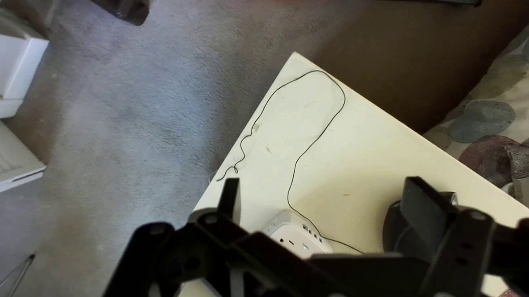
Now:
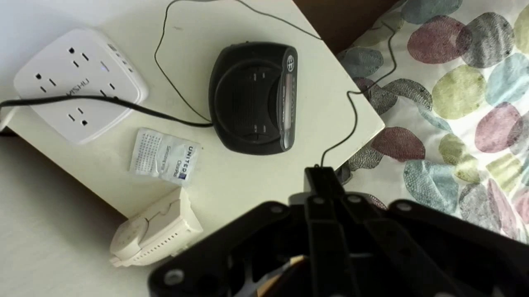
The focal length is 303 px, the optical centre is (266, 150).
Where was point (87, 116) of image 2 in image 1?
hidden
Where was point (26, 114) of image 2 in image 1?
hidden
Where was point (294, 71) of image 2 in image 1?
hidden
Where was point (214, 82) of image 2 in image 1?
[392, 240]
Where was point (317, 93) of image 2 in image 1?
hidden
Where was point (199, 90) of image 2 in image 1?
[372, 237]
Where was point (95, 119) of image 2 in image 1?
hidden
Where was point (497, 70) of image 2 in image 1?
out of view
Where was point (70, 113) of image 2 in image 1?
hidden
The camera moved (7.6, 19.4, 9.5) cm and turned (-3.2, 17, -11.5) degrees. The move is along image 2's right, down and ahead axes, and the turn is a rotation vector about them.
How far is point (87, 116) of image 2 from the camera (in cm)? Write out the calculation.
In image 1: hidden, so can't triangulate
Depth ≈ 33.4 cm
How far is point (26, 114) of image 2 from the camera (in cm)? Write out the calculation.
In image 1: hidden, so can't triangulate
Depth ≈ 35.5 cm
